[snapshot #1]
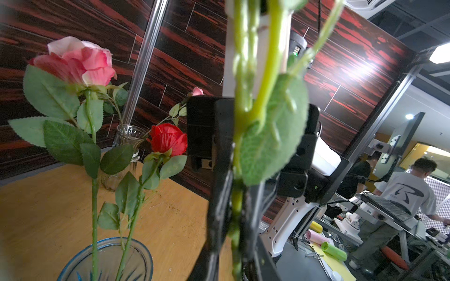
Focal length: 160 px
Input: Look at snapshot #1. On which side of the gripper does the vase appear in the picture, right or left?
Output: left
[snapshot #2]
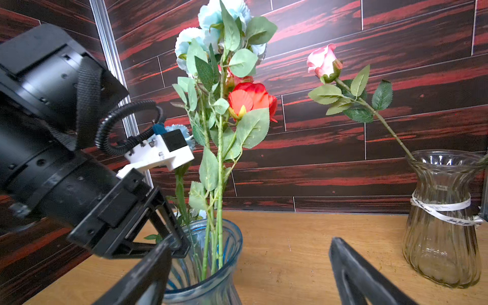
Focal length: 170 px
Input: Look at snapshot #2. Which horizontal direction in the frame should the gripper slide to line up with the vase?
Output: right
